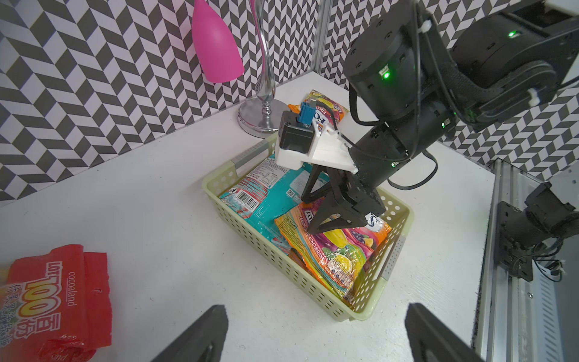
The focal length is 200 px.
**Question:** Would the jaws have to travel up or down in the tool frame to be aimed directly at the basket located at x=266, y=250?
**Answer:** down

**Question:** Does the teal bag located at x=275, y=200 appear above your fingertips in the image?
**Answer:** yes

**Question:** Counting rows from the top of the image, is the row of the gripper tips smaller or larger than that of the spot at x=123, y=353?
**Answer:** smaller

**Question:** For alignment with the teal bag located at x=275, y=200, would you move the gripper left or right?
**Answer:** left

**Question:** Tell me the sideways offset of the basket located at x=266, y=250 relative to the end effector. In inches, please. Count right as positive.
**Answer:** -2.2

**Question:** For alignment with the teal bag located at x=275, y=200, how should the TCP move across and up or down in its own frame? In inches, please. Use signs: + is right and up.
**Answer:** (-1.9, -3.0)

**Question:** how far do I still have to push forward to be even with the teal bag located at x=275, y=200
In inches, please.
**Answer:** 9.1

